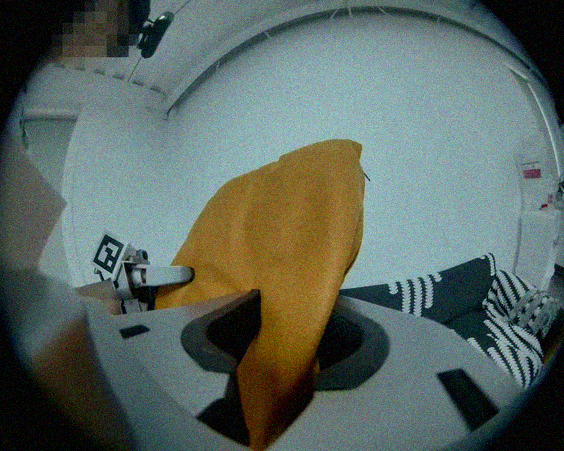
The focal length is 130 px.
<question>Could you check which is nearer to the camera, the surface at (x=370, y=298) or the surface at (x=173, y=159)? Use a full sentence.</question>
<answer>Of the surface at (x=370, y=298) and the surface at (x=173, y=159), nearest the camera position is the surface at (x=370, y=298).</answer>
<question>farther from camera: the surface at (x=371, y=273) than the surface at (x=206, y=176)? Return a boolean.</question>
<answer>false</answer>
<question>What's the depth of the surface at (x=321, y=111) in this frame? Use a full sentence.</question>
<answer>Seen from the camera, the surface at (x=321, y=111) lies at a depth of 60.9 cm.</answer>
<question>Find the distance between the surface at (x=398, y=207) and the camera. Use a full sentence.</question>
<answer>The surface at (x=398, y=207) is at a depth of 53.2 cm.</answer>
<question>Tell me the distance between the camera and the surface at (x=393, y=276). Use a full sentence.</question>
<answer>The range from the camera to the surface at (x=393, y=276) is 56.4 cm.</answer>
